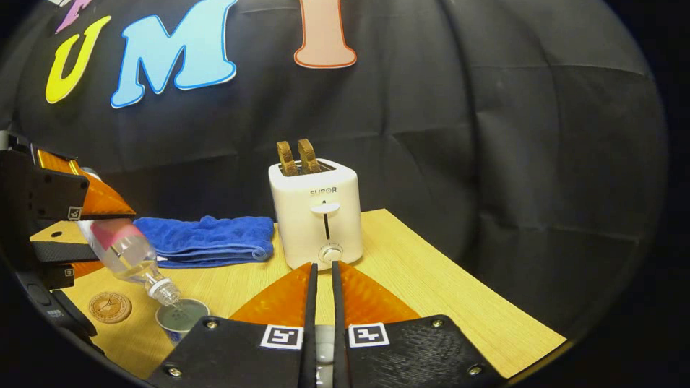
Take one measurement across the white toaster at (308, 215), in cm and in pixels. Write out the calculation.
True span ≈ 11.9 cm
Edge pixels: (276, 219), (359, 209)
Apparent span = sqrt((359 - 276)^2 + (219 - 209)^2) = 84 px
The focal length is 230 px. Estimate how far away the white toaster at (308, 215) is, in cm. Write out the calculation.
Depth = focal length * true span / apparent span = 230 * 11.9 / 84 = 32.6 cm
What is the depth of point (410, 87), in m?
0.533
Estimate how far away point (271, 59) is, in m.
0.486
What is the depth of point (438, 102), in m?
0.493
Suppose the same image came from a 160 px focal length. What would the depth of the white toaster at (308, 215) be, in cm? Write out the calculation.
Depth = focal length * true span / apparent span = 160 * 11.9 / 84 = 22.7 cm
